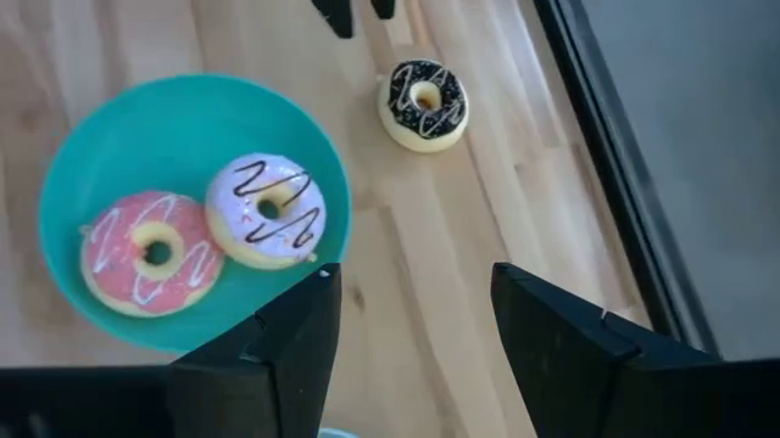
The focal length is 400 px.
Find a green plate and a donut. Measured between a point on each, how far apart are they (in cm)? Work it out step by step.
Green plate: at (155, 141), depth ~ 28.9 cm
Donut: at (148, 287), depth ~ 24.7 cm
Difference in the image plane ~ 10.2 cm
Depth difference = 28.9 - 24.7 = 4.2 cm
Straight-line distance = sqrt(difference in the image plane**2 + depth difference**2) = sqrt(10.2**2 + 4.2**2) = 11.0 cm
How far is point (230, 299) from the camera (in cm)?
28.2
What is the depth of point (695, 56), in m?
1.83
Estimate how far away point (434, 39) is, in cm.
39.0
